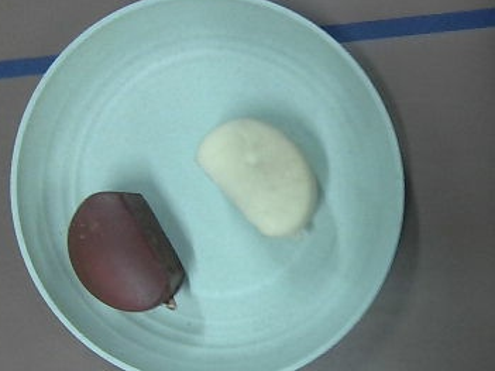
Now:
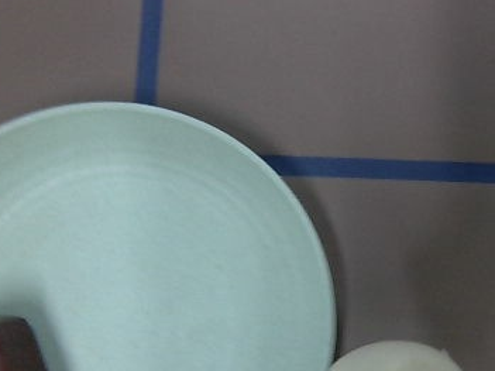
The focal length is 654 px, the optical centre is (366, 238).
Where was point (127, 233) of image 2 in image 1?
[213, 111]
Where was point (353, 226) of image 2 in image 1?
[406, 79]
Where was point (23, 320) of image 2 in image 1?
[140, 195]
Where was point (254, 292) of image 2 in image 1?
[328, 148]
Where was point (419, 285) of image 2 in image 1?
[471, 124]
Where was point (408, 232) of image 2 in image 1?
[455, 78]
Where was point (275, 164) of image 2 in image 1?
[330, 33]
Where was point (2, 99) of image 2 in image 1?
[86, 11]
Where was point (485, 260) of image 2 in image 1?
out of view
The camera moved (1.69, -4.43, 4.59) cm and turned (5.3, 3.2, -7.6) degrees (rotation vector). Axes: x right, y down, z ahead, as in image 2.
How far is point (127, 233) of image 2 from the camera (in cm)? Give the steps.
Same point in image 1: (213, 111)
Lens distortion: small
Without the rotation = (213, 111) rotated by (-5.3, -3.2, 7.6) degrees = (191, 150)
Parallax in y = 150 - 233 = -83 px
Pixels from centre = 150 - 238 = -88 px
Depth = (focal length * move down - pixels from centre * move ahead) / parallax = (654 * (-4.43) - (-88) * 4.59) / (-83) = (-2897.22 - (-403.92)) / (-83) = -2493.3 / (-83) = 30.0 cm
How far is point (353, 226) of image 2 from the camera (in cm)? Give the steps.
Same point in image 1: (406, 79)
Lens distortion: small
Without the rotation = (406, 79) rotated by (-5.3, -3.2, 7.6) degrees = (385, 146)
Parallax in y = 146 - 226 = -80 px
Pixels from centre = 146 - 238 = -92 px
Depth = (focal length * move down - pixels from centre * move ahead) / parallax = (654 * (-4.43) - (-92) * 4.59) / (-80) = (-2897.22 - (-422.28)) / (-80) = -2474.94 / (-80) = 30.9 cm
